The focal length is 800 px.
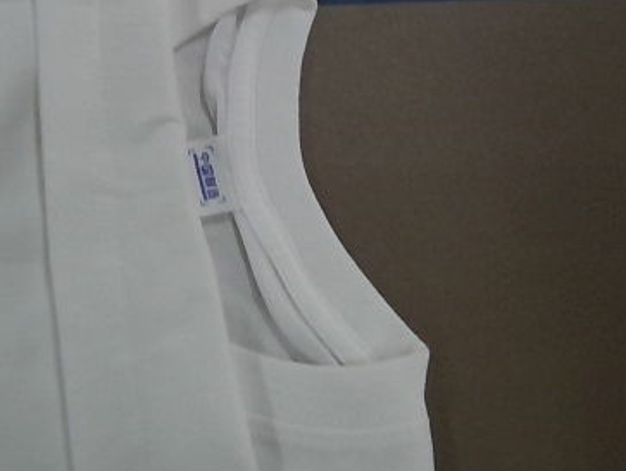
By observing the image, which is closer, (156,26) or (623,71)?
(156,26)

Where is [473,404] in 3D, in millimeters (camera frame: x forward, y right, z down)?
(280, 54, 58)

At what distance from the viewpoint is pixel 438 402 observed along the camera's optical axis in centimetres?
27.9

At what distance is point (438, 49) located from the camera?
0.329m

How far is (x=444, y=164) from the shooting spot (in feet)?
1.019

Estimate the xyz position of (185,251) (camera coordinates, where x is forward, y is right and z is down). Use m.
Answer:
(0.278, -0.045, 0.005)

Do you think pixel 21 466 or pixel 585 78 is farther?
pixel 585 78

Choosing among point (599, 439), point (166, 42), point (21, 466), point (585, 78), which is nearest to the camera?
point (21, 466)

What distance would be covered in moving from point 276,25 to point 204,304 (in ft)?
0.395

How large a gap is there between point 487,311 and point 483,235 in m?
0.029

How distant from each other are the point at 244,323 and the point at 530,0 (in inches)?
7.31

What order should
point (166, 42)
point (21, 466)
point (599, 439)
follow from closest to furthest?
point (21, 466), point (599, 439), point (166, 42)

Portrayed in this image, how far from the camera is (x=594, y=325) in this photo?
297mm

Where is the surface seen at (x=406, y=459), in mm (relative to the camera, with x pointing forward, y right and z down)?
(269, 30, 74)

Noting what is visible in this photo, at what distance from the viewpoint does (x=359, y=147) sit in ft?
1.010

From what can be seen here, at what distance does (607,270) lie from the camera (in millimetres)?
305

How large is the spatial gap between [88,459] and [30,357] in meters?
0.039

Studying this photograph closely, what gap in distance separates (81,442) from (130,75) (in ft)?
0.444

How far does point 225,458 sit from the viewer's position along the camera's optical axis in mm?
260

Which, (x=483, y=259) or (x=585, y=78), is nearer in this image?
(x=483, y=259)

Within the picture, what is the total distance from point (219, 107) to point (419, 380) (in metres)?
0.124

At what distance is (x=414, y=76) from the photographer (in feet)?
1.058

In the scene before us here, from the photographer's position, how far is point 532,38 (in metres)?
0.337
